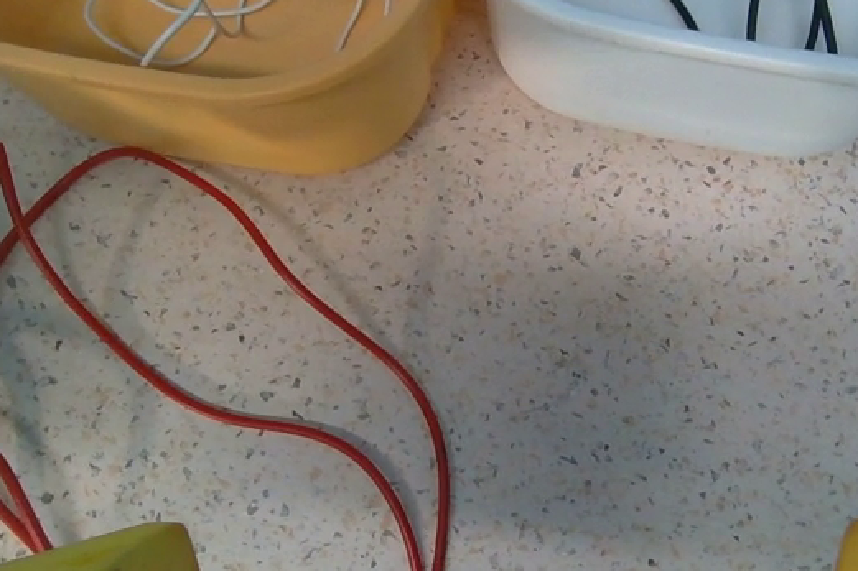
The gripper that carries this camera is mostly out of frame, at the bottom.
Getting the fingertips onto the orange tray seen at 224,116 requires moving 77 millimeters left, 45 millimeters up and 108 millimeters forward.
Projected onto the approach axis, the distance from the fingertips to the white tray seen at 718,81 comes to 124 millimeters.
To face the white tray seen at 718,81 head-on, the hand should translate 58 millimeters right and 52 millimeters up.
